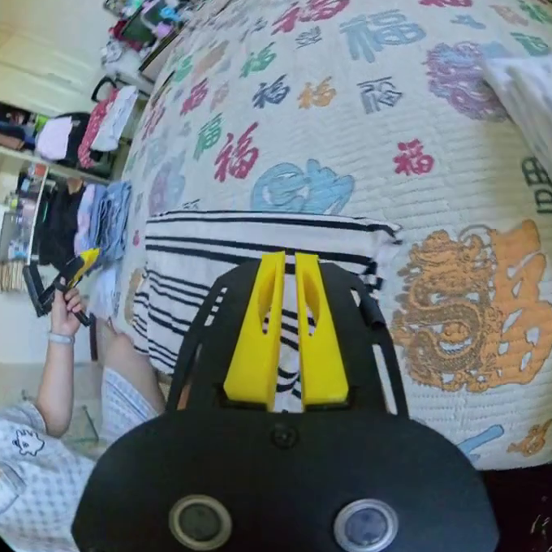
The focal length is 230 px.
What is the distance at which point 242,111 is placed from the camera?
1.153 feet

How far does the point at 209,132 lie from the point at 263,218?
0.894 ft

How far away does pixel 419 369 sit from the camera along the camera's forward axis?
0.601 ft

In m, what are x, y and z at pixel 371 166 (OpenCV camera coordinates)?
(0.105, -0.121, 0.222)

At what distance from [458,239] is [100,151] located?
1.697 metres

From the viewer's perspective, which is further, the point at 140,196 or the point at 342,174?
the point at 140,196

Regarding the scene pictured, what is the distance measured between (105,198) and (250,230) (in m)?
0.593

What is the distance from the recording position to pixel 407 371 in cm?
18.9

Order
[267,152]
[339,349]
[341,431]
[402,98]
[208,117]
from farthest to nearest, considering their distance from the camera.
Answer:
[208,117], [267,152], [402,98], [339,349], [341,431]

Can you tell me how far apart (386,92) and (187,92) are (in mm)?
607

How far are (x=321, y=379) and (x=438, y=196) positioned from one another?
0.708 ft

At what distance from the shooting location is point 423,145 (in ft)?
0.615

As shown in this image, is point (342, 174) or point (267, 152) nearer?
point (342, 174)

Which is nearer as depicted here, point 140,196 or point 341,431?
point 341,431

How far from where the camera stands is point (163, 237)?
43.7 cm

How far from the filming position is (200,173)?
402mm

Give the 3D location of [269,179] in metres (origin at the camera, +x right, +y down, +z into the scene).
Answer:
(-0.009, -0.133, 0.300)

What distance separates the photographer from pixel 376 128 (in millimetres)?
217

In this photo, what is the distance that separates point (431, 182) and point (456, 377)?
19.1cm

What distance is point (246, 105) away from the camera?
13.61 inches

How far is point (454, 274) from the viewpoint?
6.73 inches

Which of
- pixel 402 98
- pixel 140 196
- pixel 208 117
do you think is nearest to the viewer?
pixel 402 98

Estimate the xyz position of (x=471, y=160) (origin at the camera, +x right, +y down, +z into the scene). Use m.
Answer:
(0.196, -0.113, 0.159)
